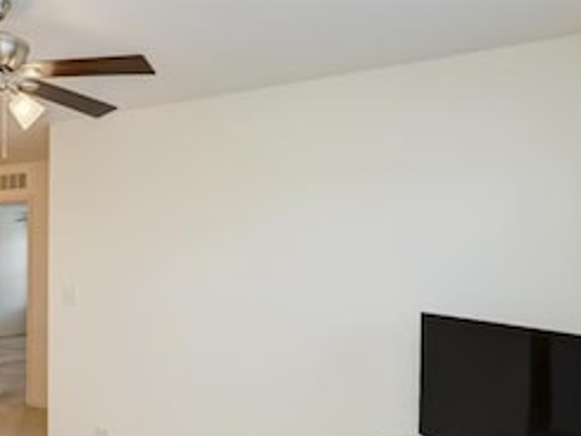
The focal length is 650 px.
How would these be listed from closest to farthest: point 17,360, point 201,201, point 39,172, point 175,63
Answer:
point 175,63, point 201,201, point 39,172, point 17,360

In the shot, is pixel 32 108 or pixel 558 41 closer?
pixel 32 108

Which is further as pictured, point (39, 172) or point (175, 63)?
point (39, 172)

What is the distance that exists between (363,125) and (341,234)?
0.60 meters

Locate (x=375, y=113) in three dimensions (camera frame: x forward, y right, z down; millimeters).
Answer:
(3759, 393, -544)

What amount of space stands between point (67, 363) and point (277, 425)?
1636 mm

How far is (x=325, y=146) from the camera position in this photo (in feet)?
12.6

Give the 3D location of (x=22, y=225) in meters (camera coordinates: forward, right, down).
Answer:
(10.73, -4.72, 0.11)

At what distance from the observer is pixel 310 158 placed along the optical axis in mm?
3880

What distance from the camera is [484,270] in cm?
352

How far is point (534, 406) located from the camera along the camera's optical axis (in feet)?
8.83

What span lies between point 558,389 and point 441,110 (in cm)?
155

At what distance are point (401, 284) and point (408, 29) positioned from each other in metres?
1.27

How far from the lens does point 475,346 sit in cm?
302

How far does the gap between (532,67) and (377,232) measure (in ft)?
3.35

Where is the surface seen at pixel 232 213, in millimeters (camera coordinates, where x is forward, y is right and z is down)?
(4041, -387, -22)

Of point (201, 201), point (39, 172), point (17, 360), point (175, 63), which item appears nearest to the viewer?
point (175, 63)

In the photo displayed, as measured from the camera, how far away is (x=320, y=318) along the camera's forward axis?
12.5 feet

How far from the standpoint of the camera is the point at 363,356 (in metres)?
3.70

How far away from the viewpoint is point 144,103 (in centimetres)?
420

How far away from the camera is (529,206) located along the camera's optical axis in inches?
136

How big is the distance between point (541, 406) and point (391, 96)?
68.8 inches

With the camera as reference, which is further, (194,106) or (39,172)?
(39,172)
